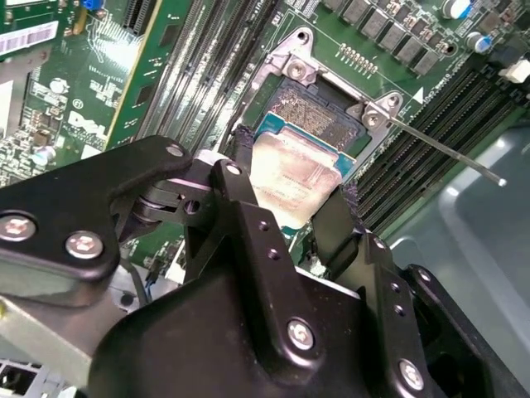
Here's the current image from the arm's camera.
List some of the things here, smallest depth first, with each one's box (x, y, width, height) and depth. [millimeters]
silver cylindrical capacitor: [465, 32, 28, 22]; 142 mm
green computer motherboard: [0, 0, 530, 269]; 162 mm
silver cylindrical capacitor: [30, 146, 26, 21]; 182 mm

